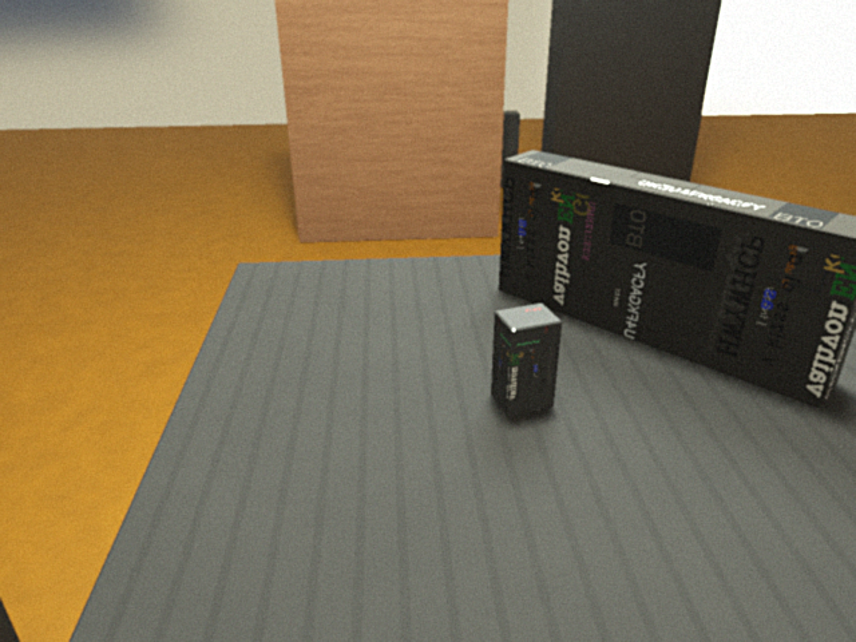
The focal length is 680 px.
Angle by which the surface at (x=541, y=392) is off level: 90°
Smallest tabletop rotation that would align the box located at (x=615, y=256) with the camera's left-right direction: 43°
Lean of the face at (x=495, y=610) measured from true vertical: 90°
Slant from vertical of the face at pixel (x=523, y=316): 90°
